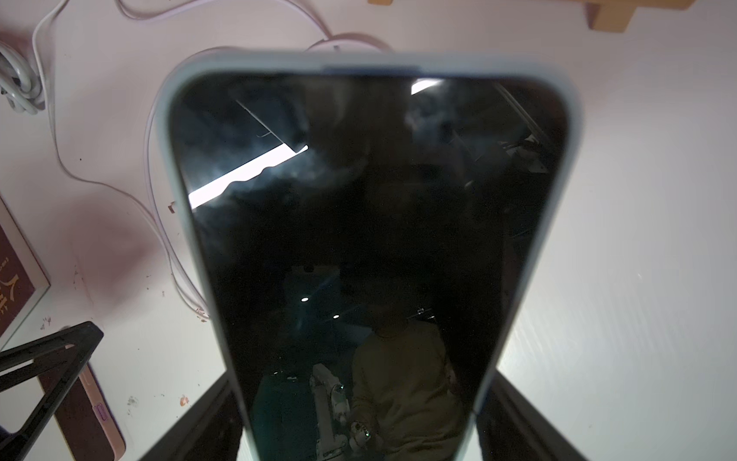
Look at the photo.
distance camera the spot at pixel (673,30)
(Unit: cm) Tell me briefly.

The spot at pixel (673,30) lies at roughly 18.8cm from the camera.

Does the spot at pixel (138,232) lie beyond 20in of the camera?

nope

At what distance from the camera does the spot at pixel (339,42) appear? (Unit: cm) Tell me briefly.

Measured from the camera, the spot at pixel (339,42) is 23.4cm away.

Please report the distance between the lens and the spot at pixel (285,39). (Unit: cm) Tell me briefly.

From the lens, the spot at pixel (285,39) is about 24.4cm away.

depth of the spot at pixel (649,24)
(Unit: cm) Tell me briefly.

The camera sees the spot at pixel (649,24) at a depth of 19.0cm.

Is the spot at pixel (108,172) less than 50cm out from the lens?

yep

